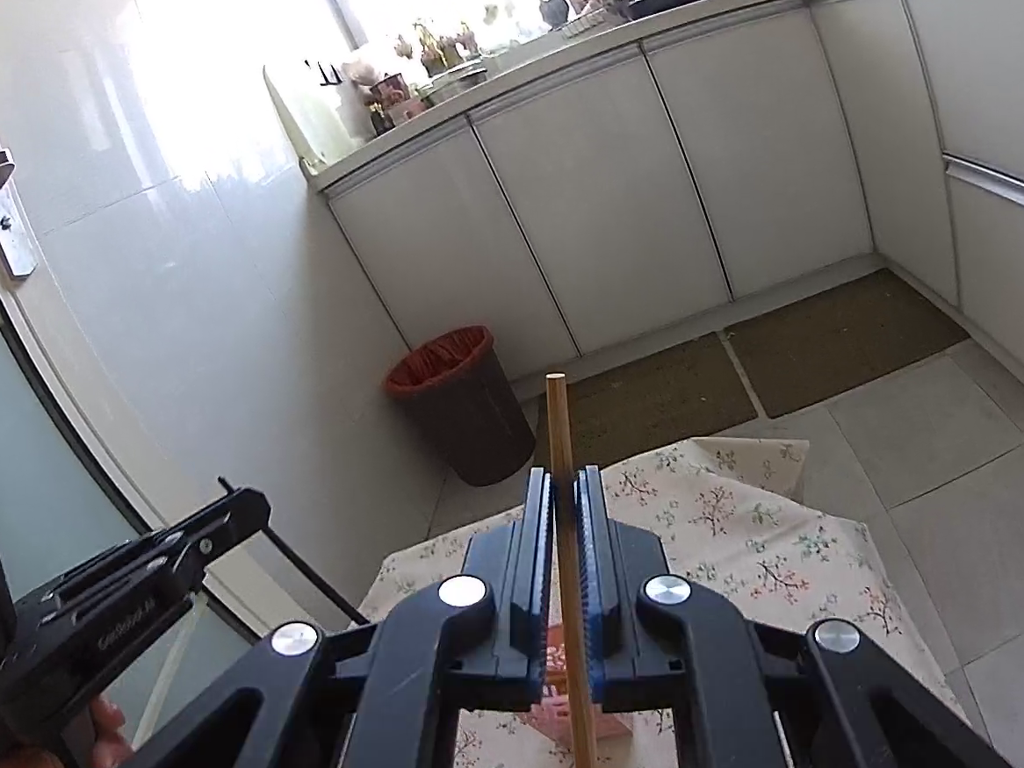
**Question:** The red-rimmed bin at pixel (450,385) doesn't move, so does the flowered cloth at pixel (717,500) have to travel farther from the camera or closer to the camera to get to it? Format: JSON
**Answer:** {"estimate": "farther"}

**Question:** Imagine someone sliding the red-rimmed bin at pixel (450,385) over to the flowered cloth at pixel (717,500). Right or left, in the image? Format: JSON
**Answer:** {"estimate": "right"}

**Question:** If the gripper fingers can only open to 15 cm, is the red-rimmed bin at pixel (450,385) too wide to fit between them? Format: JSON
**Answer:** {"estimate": true}

